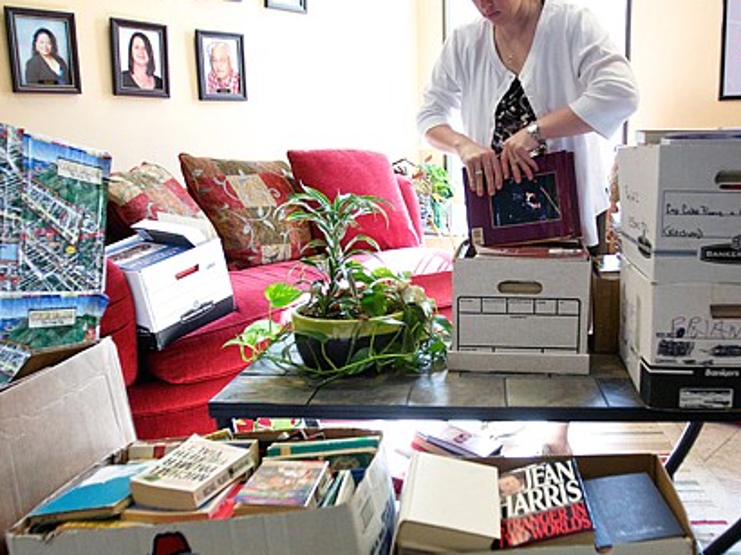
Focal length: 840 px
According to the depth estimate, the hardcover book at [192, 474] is 1.17 m from the camera.
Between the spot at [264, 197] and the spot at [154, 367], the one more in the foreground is the spot at [154, 367].
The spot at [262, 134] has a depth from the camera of 3.46 m.
